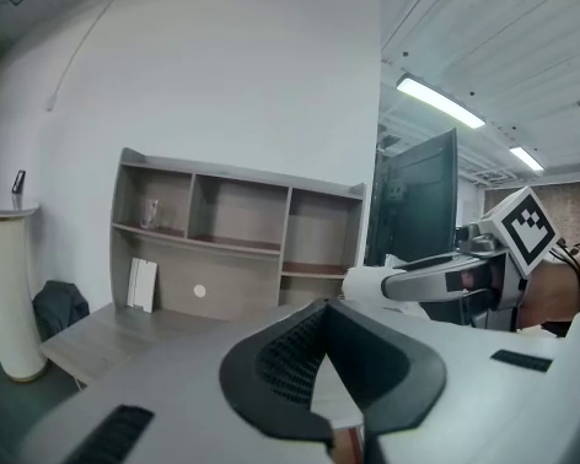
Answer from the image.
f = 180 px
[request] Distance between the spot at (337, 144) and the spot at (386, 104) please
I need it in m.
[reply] 2.286m
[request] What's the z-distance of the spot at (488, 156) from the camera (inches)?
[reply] 86.9in
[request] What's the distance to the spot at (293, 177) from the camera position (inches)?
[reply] 27.5in
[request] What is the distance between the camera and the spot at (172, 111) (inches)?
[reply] 25.8in
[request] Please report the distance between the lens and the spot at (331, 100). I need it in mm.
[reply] 674mm
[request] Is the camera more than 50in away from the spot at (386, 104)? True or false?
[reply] True
